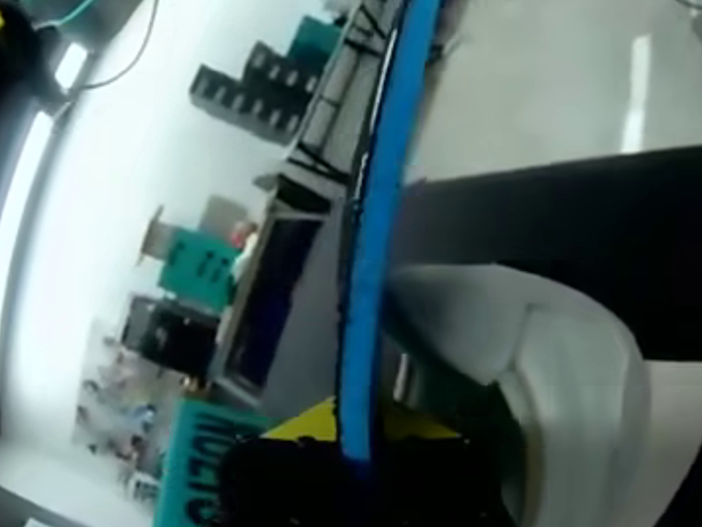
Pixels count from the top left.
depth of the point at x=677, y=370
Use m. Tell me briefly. Depth: 0.11 meters.
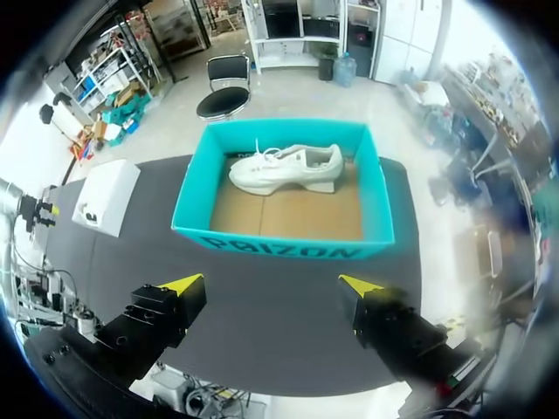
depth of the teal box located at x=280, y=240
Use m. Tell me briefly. Depth: 0.28 meters.
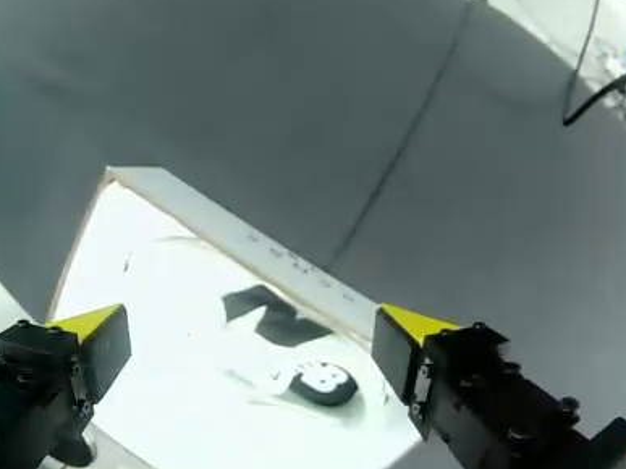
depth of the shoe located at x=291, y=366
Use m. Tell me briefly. Depth: 0.27 meters.
